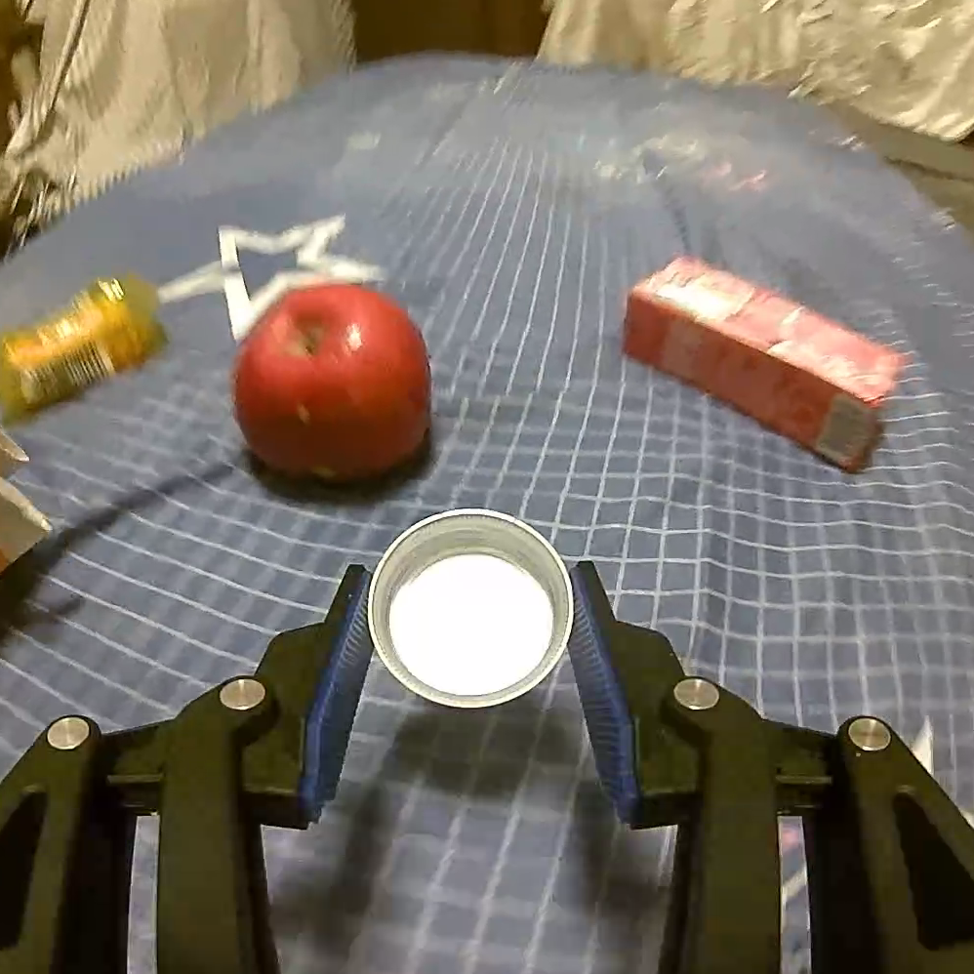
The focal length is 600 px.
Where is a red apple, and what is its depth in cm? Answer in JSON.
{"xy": [330, 382], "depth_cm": 16.6}
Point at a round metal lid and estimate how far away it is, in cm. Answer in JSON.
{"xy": [470, 611], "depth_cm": 10.4}
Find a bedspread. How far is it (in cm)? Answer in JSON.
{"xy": [861, 640], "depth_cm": 14.0}
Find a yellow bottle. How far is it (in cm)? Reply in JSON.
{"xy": [76, 342], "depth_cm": 23.2}
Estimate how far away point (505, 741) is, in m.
0.13
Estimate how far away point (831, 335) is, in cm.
20.4
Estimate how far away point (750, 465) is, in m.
0.20
